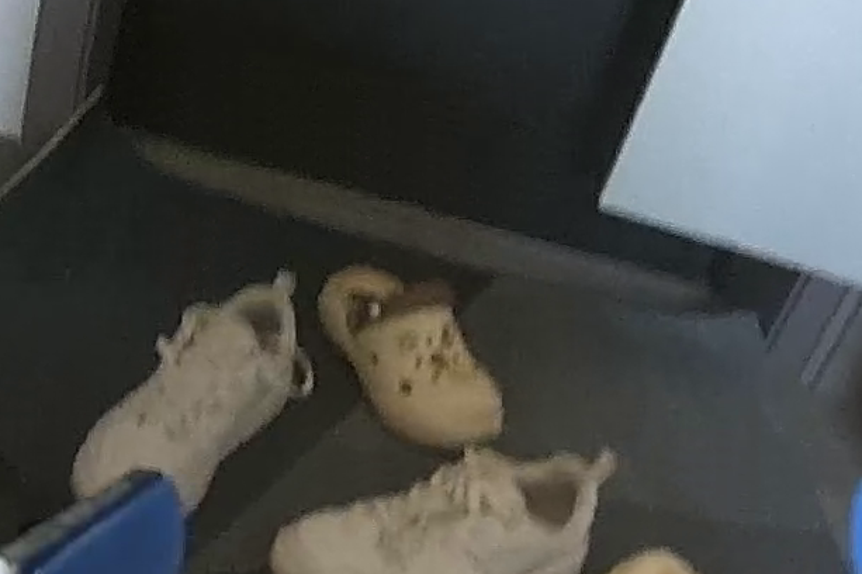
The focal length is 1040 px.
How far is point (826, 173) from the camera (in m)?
1.18
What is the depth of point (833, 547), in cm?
106.4
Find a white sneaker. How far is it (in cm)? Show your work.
Pixel: (235, 367)
Edge pixels: (159, 361), (242, 443)
Apparent size = √((242 - 159)² + (443 - 361)²) = 117 px
Physical size ≈ 9.9 cm
Depth = focal length × physical size / apparent size = 1040 × 9.9 / 117 = 88.0 cm
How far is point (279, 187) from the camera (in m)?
1.28
